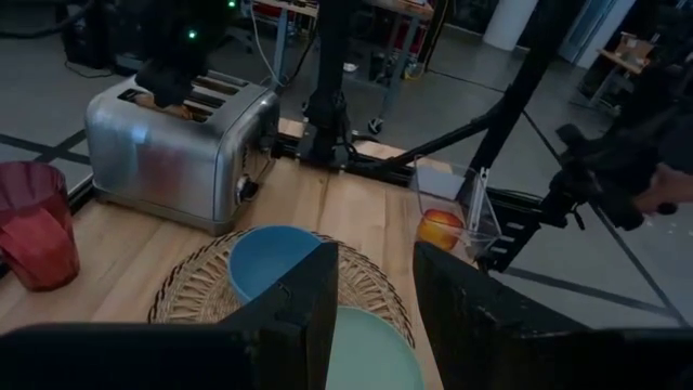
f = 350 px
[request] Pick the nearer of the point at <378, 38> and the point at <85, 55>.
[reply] The point at <85, 55>.
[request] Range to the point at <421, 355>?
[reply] 0.52 meters.
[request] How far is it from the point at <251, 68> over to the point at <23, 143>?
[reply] 1.97 meters.
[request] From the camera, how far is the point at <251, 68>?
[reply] 3.41 meters.
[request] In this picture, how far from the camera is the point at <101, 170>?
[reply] 0.56 meters.
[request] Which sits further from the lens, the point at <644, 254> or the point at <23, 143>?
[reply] The point at <644, 254>.
